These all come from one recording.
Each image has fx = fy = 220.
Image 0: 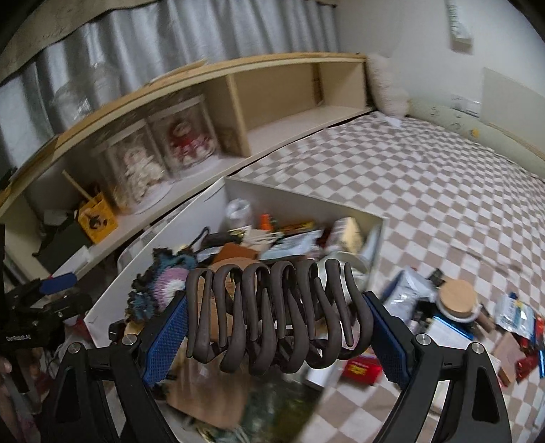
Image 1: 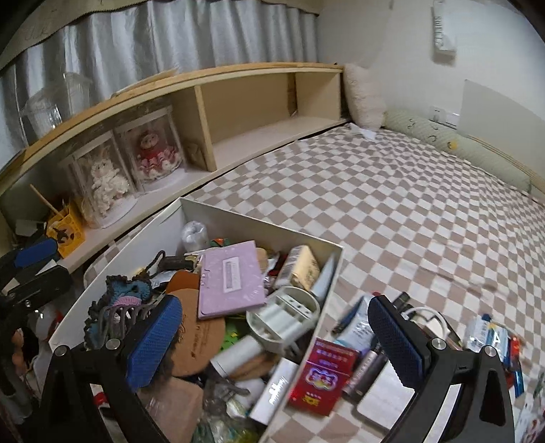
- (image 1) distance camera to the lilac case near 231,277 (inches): 8
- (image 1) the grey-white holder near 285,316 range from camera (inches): 7
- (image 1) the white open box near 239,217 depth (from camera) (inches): 11
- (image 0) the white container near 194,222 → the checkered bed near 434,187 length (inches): 22
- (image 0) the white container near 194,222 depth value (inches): 12
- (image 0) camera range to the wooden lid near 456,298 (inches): 8
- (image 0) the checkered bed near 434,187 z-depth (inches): 18
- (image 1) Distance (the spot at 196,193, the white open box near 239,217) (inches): 11
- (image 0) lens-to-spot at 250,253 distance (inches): 10
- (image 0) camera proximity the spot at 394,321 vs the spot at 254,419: spot at 394,321
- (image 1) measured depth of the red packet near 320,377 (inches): 8
